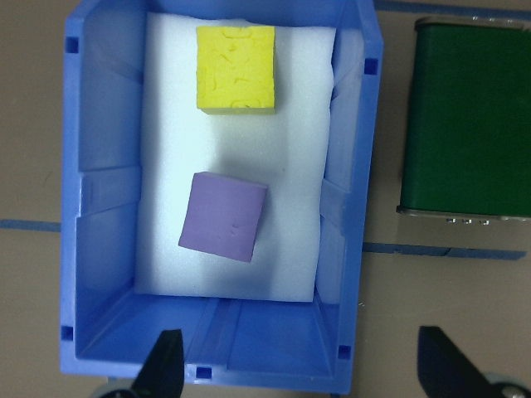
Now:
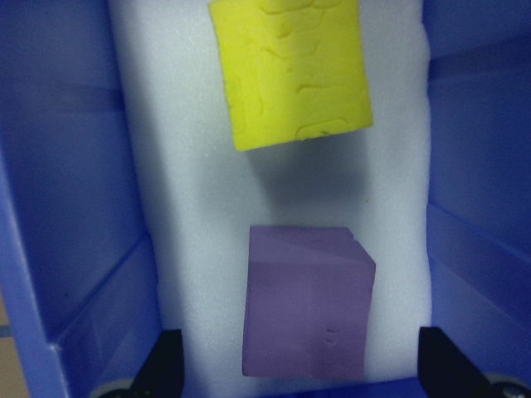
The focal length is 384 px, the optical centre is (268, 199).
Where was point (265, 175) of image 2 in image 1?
[221, 141]
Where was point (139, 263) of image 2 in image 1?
[130, 176]
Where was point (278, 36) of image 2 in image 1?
[229, 50]
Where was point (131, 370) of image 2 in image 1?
[111, 233]
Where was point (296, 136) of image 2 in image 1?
[231, 105]
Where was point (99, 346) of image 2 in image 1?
[98, 199]
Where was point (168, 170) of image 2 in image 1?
[161, 126]
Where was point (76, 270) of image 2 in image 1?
[96, 151]
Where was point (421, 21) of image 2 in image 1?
[330, 64]
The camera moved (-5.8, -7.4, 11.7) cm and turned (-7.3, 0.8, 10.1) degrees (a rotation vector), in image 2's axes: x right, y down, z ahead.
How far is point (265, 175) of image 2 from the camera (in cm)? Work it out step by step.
Match in image 1: (221, 141)
Lens distortion: small
Without the rotation = (221, 141) rotated by (7.3, -0.8, -10.1) degrees = (200, 100)
Parallax in y = 100 - 175 = -75 px
Pixels from centre = 100 - 199 = -99 px
Depth = (focal length × move down - pixels from centre × move ahead) / parallax = (384 × (-7.4) - (-99) × 11.7) / (-75) = (-2841.6 - (-1158.3)) / (-75) = -1683.3 / (-75) = 22.4 cm
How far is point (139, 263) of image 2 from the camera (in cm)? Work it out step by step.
Match in image 1: (130, 176)
Lens distortion: small
Without the rotation = (130, 176) rotated by (7.3, -0.8, -10.1) degrees = (116, 152)
Parallax in y = 152 - 263 = -111 px
Pixels from centre = 152 - 199 = -47 px
Depth = (focal length × move down - pixels from centre × move ahead) / parallax = (384 × (-7.4) - (-47) × 11.7) / (-111) = (-2841.6 - (-549.9)) / (-111) = -2291.7 / (-111) = 20.6 cm
